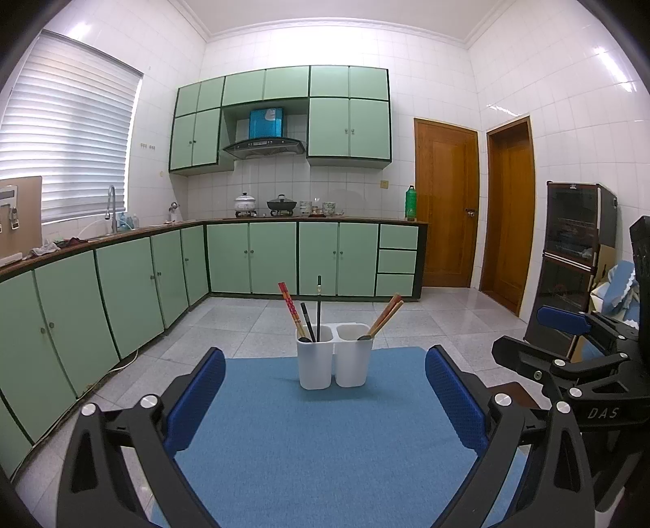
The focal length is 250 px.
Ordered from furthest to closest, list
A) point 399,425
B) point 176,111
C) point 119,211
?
point 176,111, point 119,211, point 399,425

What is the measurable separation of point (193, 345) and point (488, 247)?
3.131m

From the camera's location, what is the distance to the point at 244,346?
1.541 m

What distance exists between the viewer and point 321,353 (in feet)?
1.457

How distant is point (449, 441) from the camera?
31.7 cm

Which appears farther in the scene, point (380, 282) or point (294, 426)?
point (380, 282)

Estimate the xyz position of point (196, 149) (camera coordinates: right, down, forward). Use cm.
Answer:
(-132.8, -130.2, 208.4)

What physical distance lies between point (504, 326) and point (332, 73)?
9.298 ft

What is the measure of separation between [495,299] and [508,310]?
10.74 inches

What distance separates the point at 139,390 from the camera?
0.954 metres

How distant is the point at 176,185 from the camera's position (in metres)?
2.347

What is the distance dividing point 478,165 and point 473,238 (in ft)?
3.031

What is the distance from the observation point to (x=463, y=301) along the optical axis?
233.4cm

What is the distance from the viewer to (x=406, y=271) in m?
2.244

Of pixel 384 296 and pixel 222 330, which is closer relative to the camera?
pixel 222 330

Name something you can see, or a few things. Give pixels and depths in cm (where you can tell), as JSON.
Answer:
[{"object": "dark spoon", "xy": [365, 337], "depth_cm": 44.6}, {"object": "dark cabinet", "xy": [573, 252]}, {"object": "blue mat", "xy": [309, 439], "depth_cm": 34.9}, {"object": "white two-compartment utensil holder", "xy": [334, 362], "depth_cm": 50.0}]

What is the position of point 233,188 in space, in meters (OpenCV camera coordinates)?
(-1.048, -1.004, 2.603)

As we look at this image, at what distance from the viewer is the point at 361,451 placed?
323 millimetres
